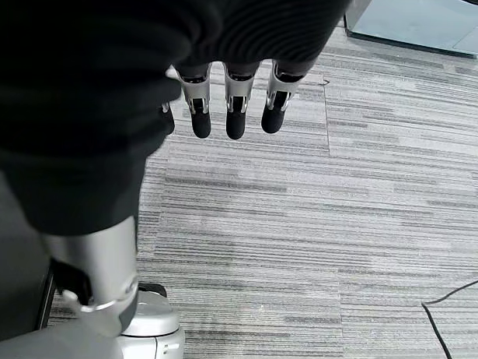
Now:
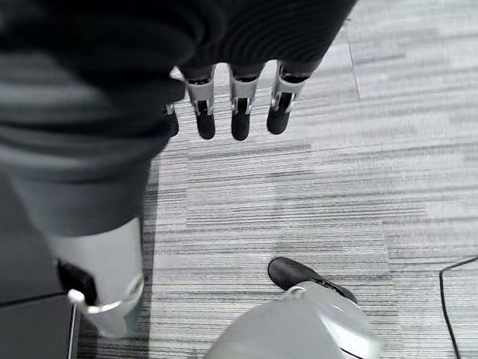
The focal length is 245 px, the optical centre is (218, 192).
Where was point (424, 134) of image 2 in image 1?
[375, 197]
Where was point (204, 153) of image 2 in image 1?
[183, 176]
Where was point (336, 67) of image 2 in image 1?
[313, 122]
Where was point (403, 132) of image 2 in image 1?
[360, 192]
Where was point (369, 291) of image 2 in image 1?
[323, 333]
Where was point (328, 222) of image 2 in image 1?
[295, 265]
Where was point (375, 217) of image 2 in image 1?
[333, 265]
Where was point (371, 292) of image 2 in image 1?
[324, 334]
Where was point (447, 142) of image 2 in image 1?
[390, 207]
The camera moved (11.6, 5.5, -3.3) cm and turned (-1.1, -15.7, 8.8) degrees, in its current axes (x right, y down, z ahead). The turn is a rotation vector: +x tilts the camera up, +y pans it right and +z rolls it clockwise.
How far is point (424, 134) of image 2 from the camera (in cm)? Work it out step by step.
In image 1: (375, 197)
Lens distortion: small
Without the rotation = (375, 197) rotated by (1.1, 15.7, -8.8) degrees = (491, 156)
Parallax in x = 491 − 424 = 67 px
Pixels from centre = 491 − 218 = 273 px
Depth = (focal length × move right − pixels from centre × move ahead) ÷ parallax = (245 × 11.6 − 273 × (-3.3)) ÷ 67 = (2842 − (-900.9)) ÷ 67 = 3742.9 ÷ 67 = 55.9 cm
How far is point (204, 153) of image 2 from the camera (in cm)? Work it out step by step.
In image 1: (183, 176)
Lens distortion: small
Without the rotation = (183, 176) rotated by (1.1, 15.7, -8.8) degrees = (248, 172)
Parallax in x = 248 − 204 = 44 px
Pixels from centre = 248 − 218 = 30 px
Depth = (focal length × move right − pixels from centre × move ahead) ÷ parallax = (245 × 11.6 − 30 × (-3.3)) ÷ 44 = (2842 − (-99)) ÷ 44 = 2941 ÷ 44 = 66.8 cm
